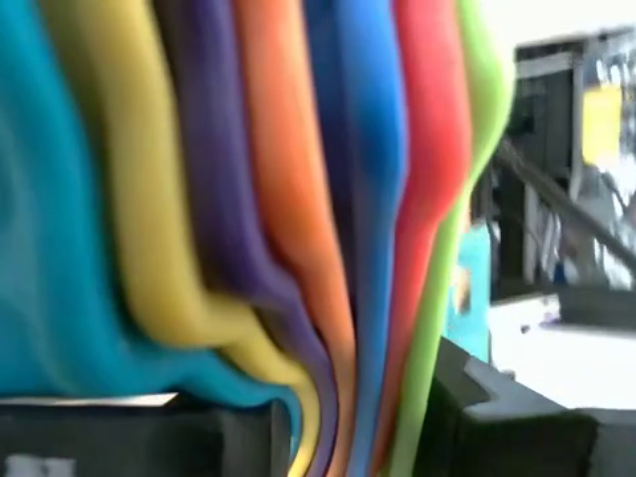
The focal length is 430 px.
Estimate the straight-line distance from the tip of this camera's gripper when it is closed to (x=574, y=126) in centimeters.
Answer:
100.4

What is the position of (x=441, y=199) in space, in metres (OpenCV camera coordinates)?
(0.018, -0.006, 0.063)

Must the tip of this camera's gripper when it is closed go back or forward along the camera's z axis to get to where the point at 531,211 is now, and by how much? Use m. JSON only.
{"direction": "forward", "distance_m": 0.847}

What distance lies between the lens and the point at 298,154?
0.05 m

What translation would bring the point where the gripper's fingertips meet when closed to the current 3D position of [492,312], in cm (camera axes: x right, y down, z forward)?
(23.6, 8.1, 49.4)

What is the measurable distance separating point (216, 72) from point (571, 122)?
3.459 feet

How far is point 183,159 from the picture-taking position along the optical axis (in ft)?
0.17

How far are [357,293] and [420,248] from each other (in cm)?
1.2

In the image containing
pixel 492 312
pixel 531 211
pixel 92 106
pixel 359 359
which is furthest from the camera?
pixel 531 211

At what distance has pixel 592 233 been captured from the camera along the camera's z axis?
584 mm

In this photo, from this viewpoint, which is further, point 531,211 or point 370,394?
point 531,211

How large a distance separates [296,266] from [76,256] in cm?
2.9

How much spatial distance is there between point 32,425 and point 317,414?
0.159 ft

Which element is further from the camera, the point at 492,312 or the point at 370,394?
the point at 492,312

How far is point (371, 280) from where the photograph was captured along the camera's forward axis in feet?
0.21

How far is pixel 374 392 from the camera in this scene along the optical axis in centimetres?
7.0

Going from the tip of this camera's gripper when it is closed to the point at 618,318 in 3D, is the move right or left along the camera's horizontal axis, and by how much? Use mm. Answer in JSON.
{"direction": "right", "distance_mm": 408}

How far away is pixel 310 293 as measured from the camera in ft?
0.21

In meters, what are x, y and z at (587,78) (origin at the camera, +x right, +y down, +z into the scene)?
(0.558, -0.332, 0.921)

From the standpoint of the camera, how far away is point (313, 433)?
0.07 metres

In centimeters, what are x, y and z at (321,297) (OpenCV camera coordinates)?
(0.0, 0.9, 6.4)

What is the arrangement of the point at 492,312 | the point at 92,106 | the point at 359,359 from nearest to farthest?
the point at 92,106, the point at 359,359, the point at 492,312

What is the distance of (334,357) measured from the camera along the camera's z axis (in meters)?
0.07

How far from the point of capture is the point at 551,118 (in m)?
0.94

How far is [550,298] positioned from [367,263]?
641 millimetres
